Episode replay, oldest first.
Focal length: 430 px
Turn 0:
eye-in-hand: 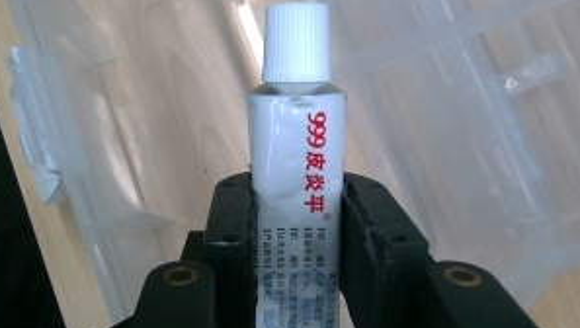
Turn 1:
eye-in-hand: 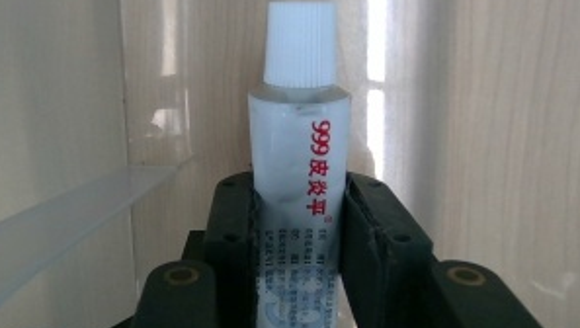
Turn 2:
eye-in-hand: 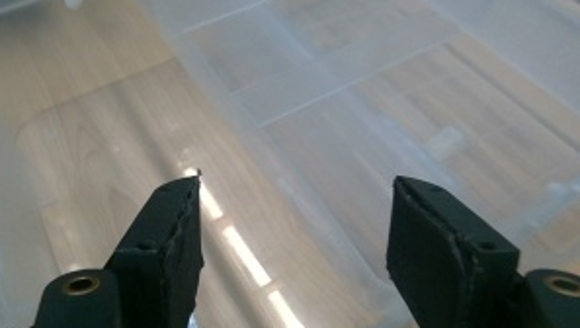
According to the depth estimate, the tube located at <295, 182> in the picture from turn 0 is 0.091 metres from the camera.
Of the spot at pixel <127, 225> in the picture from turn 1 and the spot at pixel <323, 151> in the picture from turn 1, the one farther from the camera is the spot at pixel <127, 225> in the picture from turn 1.
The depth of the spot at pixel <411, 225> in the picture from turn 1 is 0.081 metres.
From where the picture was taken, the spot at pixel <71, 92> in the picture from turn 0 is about 0.196 metres away.
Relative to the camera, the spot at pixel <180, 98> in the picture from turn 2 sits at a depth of 0.350 metres.
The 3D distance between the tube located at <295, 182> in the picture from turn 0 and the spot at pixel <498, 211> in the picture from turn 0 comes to 0.244 metres.
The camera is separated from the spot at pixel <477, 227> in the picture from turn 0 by 0.288 metres.
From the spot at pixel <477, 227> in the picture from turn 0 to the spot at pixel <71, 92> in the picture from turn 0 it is 0.257 metres.
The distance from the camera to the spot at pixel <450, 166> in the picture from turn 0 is 0.293 metres.
